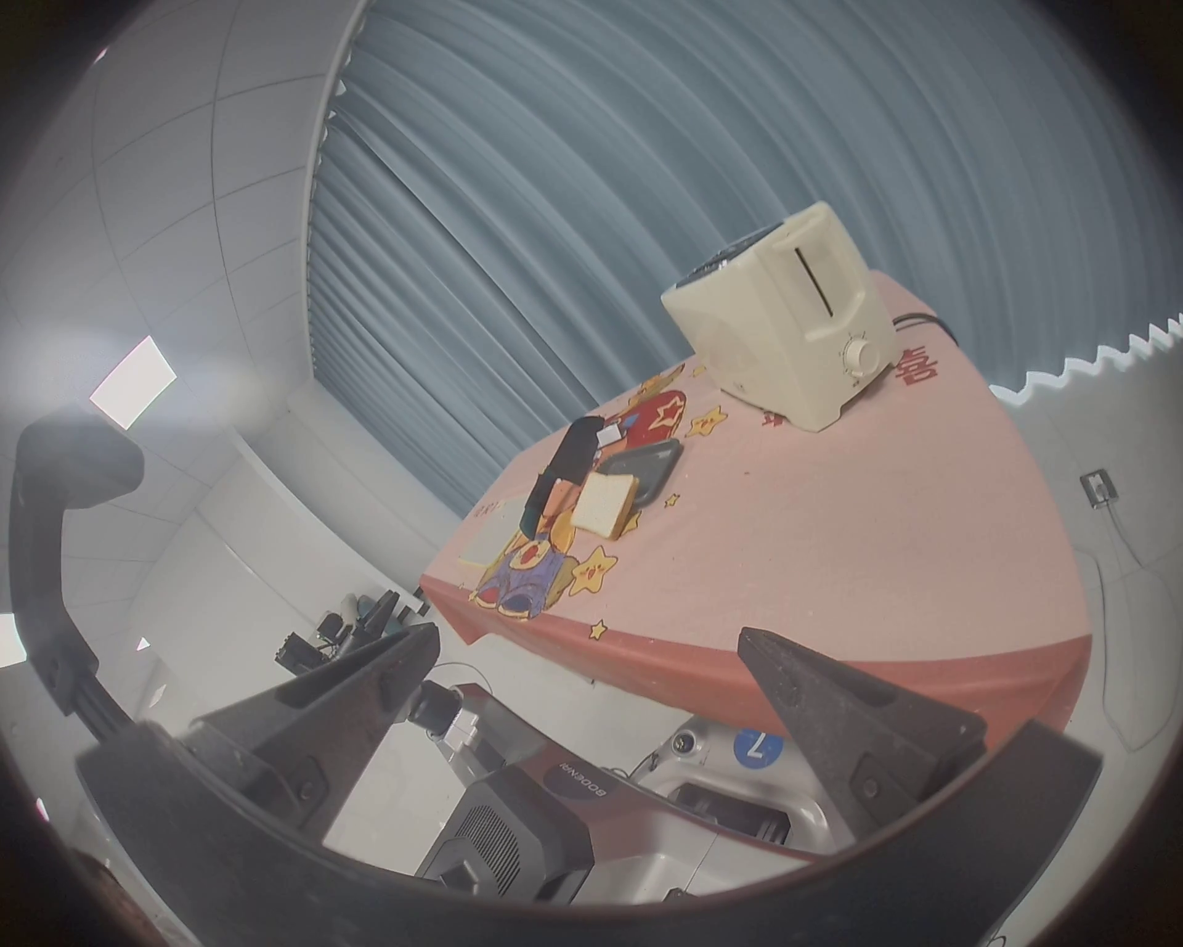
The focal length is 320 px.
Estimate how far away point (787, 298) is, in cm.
20.0
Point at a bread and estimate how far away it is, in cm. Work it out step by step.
Location: (606, 505)
Opposite edges: (592, 533), (615, 474)
Apparent span = √((615 − 592)² + (533 − 474)²) = 63 px
True span ≈ 7.6 cm
Depth = focal length × true span / apparent span = 320 × 7.6 / 63 = 38.6 cm
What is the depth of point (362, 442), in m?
3.384
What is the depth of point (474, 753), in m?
0.371
